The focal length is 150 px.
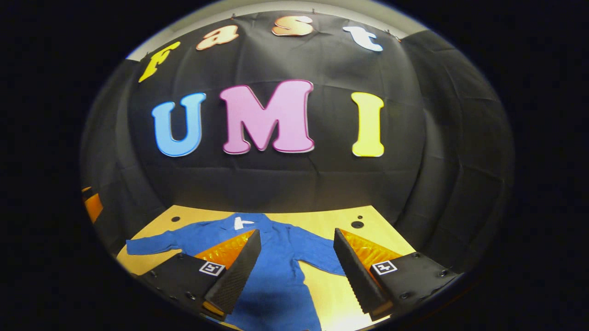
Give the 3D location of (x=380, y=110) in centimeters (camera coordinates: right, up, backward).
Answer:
(18.0, 14.1, -25.2)

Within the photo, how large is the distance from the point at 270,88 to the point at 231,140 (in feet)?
0.413

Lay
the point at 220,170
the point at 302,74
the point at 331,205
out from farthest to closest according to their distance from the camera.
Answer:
1. the point at 331,205
2. the point at 220,170
3. the point at 302,74

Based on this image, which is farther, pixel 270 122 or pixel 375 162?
pixel 375 162

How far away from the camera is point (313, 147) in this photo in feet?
0.882

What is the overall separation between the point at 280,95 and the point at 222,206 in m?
0.287

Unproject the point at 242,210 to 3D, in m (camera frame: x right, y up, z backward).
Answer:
(-0.121, -0.107, -0.308)

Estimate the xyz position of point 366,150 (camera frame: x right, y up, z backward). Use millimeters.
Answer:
(152, 46, -284)

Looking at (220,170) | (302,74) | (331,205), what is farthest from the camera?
(331,205)

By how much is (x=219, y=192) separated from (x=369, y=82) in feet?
1.344

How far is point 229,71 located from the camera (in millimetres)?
188

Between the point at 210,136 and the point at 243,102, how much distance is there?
0.093m

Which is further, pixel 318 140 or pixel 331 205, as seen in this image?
pixel 331 205

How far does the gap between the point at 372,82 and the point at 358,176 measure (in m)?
0.239

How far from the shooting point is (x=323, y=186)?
1.001 feet

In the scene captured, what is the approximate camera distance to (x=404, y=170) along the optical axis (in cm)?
32.0

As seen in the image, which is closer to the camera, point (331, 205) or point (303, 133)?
point (303, 133)

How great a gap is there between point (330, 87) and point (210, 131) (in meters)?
0.237

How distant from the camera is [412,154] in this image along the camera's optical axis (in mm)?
306

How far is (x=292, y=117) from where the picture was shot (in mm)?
243

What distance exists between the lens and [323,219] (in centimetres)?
31.4

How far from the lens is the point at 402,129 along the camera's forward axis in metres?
0.275

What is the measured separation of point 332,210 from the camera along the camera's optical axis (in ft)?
1.116
